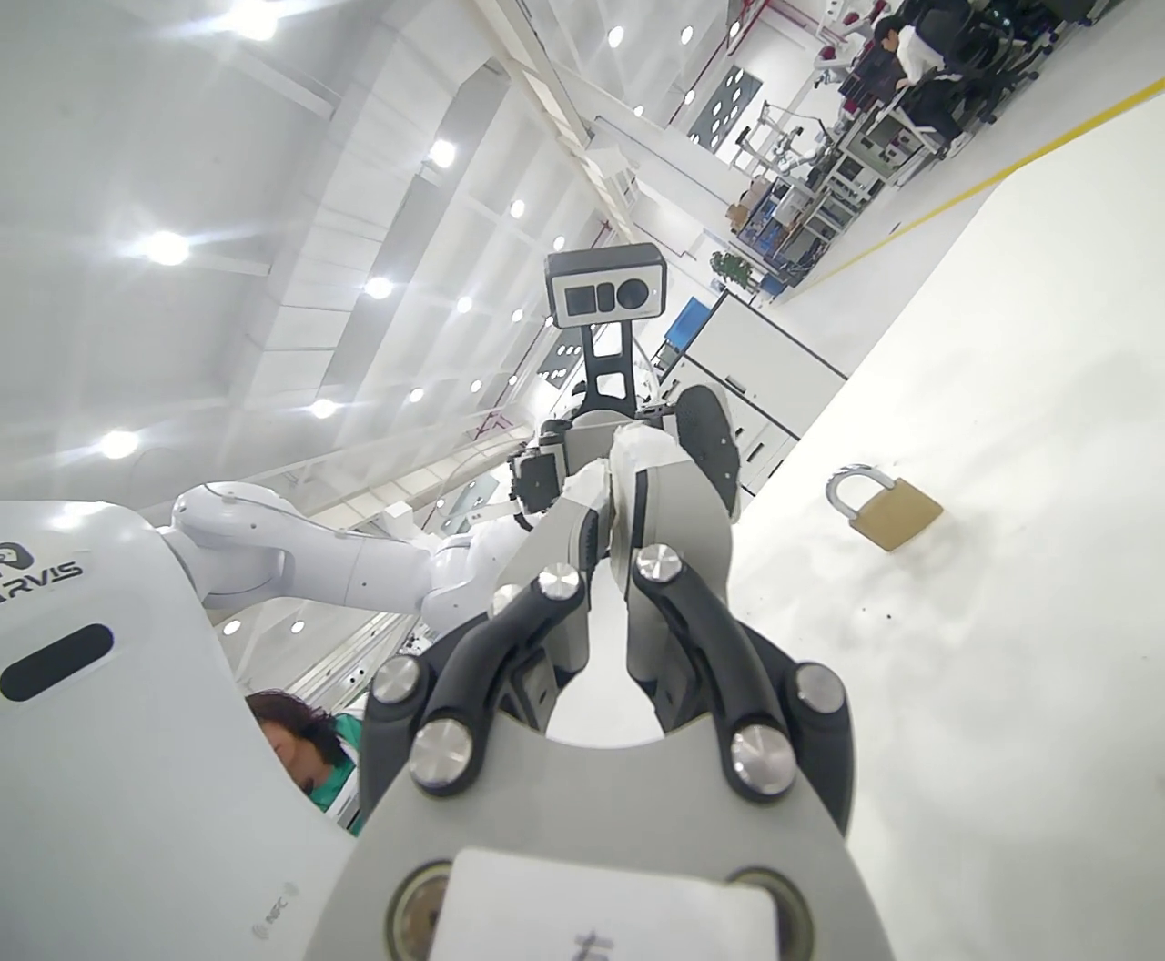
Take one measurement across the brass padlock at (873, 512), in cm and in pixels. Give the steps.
Real size ~ 4.4 cm
Endpoints: (860, 534), (897, 478)
Apparent size = sqrt((897 - 860)**2 + (534 - 478)**2) = 67 px
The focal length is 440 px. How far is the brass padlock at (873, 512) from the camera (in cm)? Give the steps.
Depth = focal length * real size / apparent size = 440 * 4.4 / 67 = 28.9 cm
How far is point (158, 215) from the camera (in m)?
2.346
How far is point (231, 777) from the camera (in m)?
0.303
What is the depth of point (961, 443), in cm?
29.0
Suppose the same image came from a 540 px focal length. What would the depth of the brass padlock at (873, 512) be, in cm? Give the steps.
Depth = focal length * real size / apparent size = 540 * 4.4 / 67 = 35.5 cm
